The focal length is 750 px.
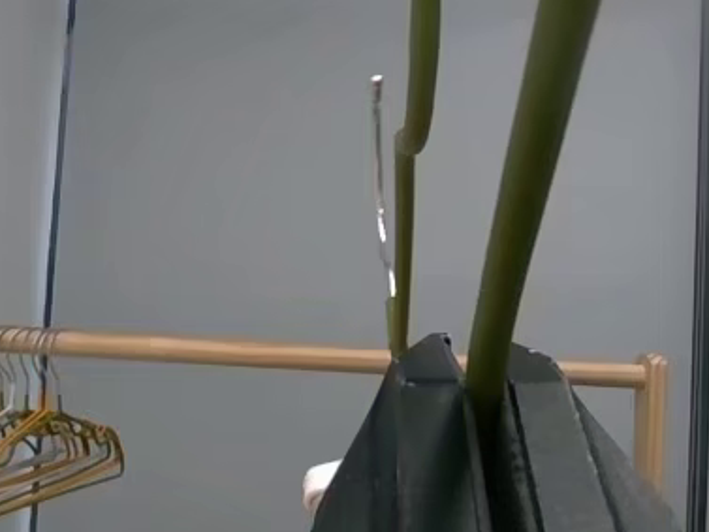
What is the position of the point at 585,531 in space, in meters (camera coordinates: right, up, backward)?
(0.020, -0.023, -0.061)

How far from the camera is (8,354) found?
2.507 ft

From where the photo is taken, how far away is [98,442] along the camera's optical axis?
819mm

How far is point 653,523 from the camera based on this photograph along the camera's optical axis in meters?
0.06

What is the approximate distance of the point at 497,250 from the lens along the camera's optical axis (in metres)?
0.07

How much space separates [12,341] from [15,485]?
0.14 metres

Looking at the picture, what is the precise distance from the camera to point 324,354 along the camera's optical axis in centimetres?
71.3

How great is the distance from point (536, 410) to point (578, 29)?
1.39 inches

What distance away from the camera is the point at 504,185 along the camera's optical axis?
7.0cm

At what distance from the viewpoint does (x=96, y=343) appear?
0.75m

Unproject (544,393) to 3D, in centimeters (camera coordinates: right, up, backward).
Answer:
(1.9, -1.3, -7.4)

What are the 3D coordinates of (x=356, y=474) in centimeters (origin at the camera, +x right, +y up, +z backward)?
(0.0, -2.0, -7.0)

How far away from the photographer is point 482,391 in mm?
76

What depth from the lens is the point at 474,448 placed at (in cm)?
6.8
